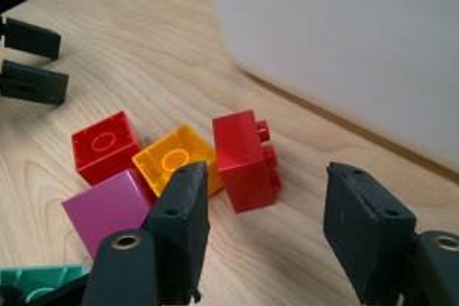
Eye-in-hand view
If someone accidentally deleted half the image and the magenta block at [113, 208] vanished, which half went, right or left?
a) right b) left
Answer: b
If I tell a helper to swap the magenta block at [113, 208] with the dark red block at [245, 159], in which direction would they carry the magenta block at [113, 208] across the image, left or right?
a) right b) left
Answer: a
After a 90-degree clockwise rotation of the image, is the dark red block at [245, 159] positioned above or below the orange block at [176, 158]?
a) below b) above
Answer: a
